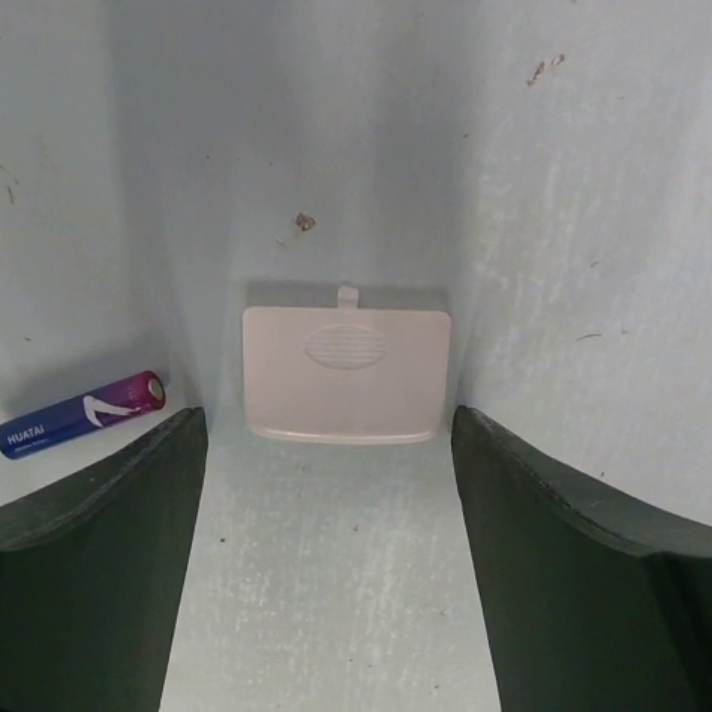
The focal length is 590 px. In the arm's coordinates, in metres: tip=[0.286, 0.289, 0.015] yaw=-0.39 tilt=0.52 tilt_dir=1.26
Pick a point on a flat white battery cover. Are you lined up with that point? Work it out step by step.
Flat white battery cover: at (345, 372)
Where the gripper would land: (327, 418)
Offset right in the image: about 0.005 m
Offset up in the image: about 0.013 m
Image right, in the arm's axes = (cos(yaw), sin(yaw)) = (cos(-0.39), sin(-0.39)) = (0.925, -0.380)
Image up, in the arm's axes = (-sin(yaw), cos(yaw)) = (0.380, 0.925)
Move = offset right * image right + offset up * image up = 0.005 * (0.925, -0.380) + 0.013 * (0.380, 0.925) = (0.010, 0.010) m
Goal = tip + move = (0.286, 0.289) + (0.010, 0.010) = (0.296, 0.299) m
Distance to move = sqrt(0.010^2 + 0.010^2) = 0.014 m
Lined up (within 0.02 m)? 0.014 < 0.02, so yes
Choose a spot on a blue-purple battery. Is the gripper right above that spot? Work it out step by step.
Blue-purple battery: at (81, 414)
Where the gripper would land: (327, 418)
Offset right in the image: about -0.058 m
Offset up in the image: about 0.005 m
Image right, in the arm's axes = (cos(yaw), sin(yaw)) = (cos(-0.39), sin(-0.39)) = (0.925, -0.380)
Image up, in the arm's axes = (-sin(yaw), cos(yaw)) = (0.380, 0.925)
Move = offset right * image right + offset up * image up = -0.058 * (0.925, -0.380) + 0.005 * (0.380, 0.925) = (-0.052, 0.027) m
Goal = tip + move = (0.286, 0.289) + (-0.052, 0.027) = (0.234, 0.316) m
Distance to move = sqrt((-0.052)^2 + 0.027^2) = 0.059 m
Lined up (within 0.02 m)? 0.059 >= 0.02, so no
